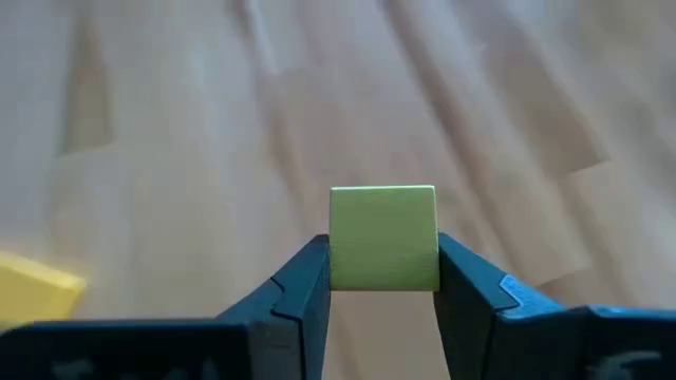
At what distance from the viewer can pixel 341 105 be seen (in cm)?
20.2

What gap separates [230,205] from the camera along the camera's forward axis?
0.178 m

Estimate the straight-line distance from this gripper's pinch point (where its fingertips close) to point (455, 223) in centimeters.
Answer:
8.4

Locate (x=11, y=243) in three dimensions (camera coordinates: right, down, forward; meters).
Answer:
(-0.164, 0.025, 0.167)

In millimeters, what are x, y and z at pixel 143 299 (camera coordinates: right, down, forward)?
(-96, 51, 161)

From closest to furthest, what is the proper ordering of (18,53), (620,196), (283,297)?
(283,297)
(620,196)
(18,53)

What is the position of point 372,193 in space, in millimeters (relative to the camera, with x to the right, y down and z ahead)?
(8, 0, 99)

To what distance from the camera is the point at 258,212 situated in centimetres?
17.7

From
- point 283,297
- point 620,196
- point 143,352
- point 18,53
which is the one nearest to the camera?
point 143,352

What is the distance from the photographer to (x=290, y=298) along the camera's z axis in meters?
0.066

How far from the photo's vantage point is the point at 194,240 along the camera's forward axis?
171mm

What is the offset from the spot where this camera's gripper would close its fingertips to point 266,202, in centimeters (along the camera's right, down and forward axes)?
(-5.1, -1.3, 7.0)

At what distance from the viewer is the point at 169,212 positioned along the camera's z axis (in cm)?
17.5

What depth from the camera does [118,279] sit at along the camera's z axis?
16.3cm

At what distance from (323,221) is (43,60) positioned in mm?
204

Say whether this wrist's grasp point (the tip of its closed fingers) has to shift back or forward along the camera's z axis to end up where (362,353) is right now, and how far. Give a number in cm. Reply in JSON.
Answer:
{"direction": "forward", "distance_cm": 4.6}

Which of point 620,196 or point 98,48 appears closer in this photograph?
point 620,196

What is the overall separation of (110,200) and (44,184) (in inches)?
1.45

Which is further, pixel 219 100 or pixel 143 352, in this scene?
pixel 219 100

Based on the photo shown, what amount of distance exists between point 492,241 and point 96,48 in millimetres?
265

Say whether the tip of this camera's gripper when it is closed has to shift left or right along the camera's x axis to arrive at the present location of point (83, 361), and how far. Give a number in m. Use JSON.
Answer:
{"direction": "left", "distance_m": 0.038}

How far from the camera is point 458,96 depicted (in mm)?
207

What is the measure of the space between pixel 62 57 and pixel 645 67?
372 mm

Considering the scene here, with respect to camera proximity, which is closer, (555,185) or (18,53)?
(555,185)

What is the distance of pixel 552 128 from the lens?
202 mm

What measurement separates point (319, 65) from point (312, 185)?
8.0 cm

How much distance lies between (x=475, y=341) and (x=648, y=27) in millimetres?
283
